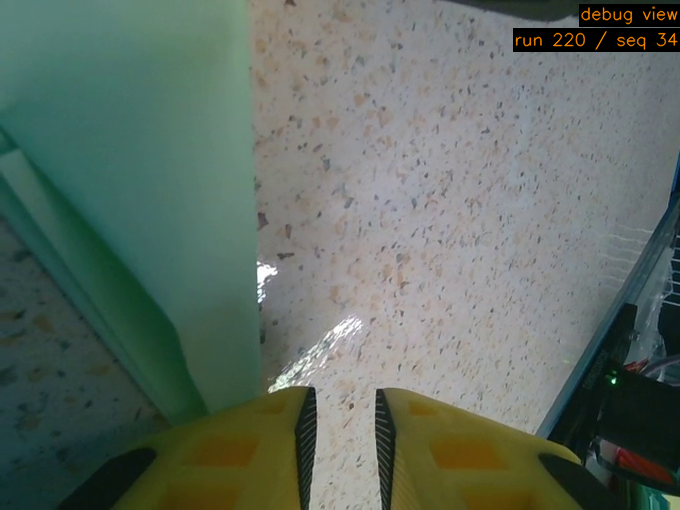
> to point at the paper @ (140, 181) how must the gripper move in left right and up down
Left 3.2 centimeters, then up 5.4 centimeters
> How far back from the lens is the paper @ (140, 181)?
6.4 centimeters
